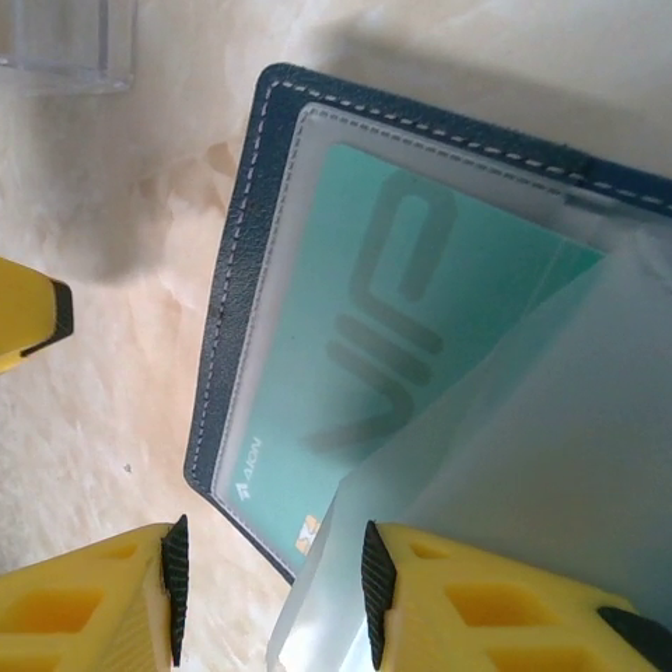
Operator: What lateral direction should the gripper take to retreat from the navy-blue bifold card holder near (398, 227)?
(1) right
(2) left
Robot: 2
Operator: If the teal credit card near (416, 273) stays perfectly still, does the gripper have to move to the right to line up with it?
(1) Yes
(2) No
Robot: 1
